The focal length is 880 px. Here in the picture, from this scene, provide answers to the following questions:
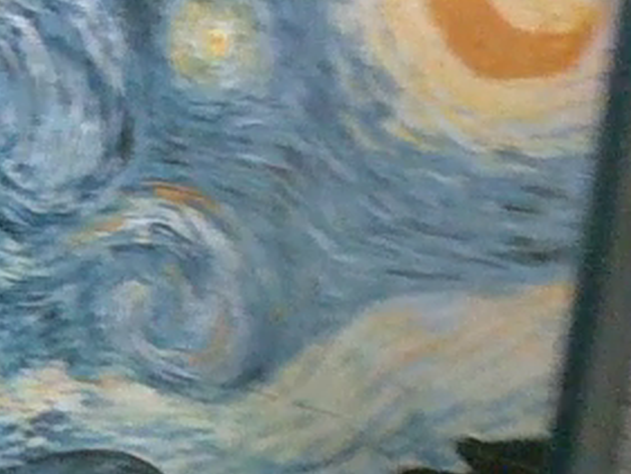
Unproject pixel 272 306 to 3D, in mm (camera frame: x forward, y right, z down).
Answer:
(106, -5, 8)

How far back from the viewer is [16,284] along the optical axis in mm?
125

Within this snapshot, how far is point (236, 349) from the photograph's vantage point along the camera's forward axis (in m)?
0.11

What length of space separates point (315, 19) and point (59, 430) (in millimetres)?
67

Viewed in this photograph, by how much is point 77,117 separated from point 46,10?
16 mm

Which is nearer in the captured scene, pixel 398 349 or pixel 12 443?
pixel 398 349

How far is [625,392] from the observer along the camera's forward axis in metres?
0.16

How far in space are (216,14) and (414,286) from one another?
4.1cm

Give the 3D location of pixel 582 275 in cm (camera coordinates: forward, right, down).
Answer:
(9.1, 2.8, 0.4)

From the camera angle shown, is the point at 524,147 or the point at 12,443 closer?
the point at 524,147

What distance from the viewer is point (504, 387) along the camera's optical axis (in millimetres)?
95

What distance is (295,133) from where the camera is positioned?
0.10 meters

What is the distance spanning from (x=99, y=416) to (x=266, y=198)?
0.04 meters

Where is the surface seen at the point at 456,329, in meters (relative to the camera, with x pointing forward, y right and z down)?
(0.096, 0.015, 0.010)

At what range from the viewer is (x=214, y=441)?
111mm

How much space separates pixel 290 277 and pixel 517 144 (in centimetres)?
3.1

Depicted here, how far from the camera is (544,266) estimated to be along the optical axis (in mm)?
92

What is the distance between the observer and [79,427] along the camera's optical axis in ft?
0.40

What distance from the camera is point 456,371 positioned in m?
0.10

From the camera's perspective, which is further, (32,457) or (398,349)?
(32,457)
